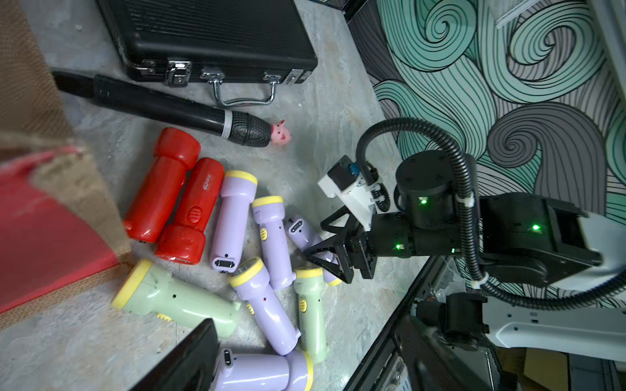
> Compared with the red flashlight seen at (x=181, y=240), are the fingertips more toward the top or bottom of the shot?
The fingertips are nearer the bottom of the shot than the red flashlight seen at (x=181, y=240).
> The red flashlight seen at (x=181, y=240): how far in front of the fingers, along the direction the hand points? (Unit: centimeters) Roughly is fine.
Along where the gripper points, the separation between its tips and the red flashlight seen at (x=181, y=240) is 13 cm.
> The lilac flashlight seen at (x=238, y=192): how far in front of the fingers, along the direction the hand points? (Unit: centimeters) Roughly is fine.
Along where the gripper points, the separation between its tips and the lilac flashlight seen at (x=238, y=192) is 20 cm.
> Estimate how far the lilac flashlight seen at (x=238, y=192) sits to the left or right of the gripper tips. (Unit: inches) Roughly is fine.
The lateral move that lines the hand up with the lilac flashlight seen at (x=238, y=192) is 4 in left.
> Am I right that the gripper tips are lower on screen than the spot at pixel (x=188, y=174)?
Yes.
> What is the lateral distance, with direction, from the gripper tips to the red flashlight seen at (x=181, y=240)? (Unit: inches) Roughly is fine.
Lining my fingers up with the red flashlight seen at (x=181, y=240) takes a sideways move of 5 in left.
